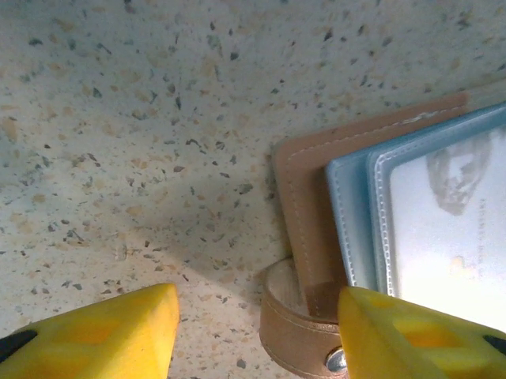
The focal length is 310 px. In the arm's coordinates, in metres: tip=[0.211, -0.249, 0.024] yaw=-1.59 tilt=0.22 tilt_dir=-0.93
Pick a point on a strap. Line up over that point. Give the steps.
Strap: at (296, 335)
Going straight down, the gripper lands at: (254, 289)
Offset right in the image ≈ 0.010 m
Offset up in the image ≈ -0.007 m
Image right, in the arm's axes = (cos(yaw), sin(yaw)) = (cos(-1.59), sin(-1.59)) = (-0.019, -1.000)
Image up, in the arm's axes = (-sin(yaw), cos(yaw)) = (1.000, -0.019)
Move = offset right × image right + offset up × image up = 0.010 × (-0.019, -1.000) + (-0.007) × (1.000, -0.019) = (-0.007, -0.010) m
Goal = tip + move = (0.211, -0.249) + (-0.007, -0.010) = (0.204, -0.259) m
Distance to move = √((-0.007)² + (-0.010)²) = 0.012 m
Already lined up (within 0.02 m)? 0.012 < 0.02, so yes
